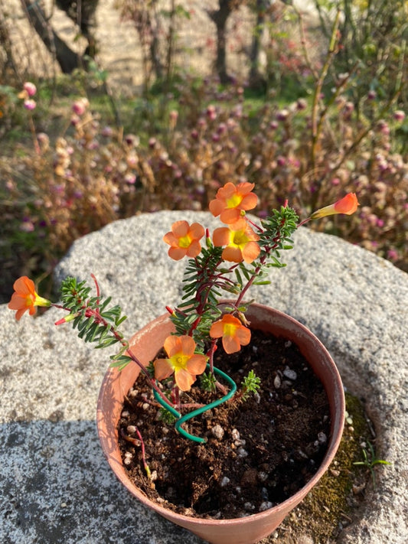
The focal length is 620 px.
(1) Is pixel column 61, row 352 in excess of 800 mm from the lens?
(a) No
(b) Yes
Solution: a
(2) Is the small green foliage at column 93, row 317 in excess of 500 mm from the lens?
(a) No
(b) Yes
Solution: a
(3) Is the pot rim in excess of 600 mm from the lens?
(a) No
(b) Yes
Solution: a
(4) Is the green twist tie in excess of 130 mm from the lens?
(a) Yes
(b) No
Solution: a
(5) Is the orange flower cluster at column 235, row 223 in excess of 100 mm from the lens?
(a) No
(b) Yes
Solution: b
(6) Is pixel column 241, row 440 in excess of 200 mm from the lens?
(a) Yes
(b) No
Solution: a
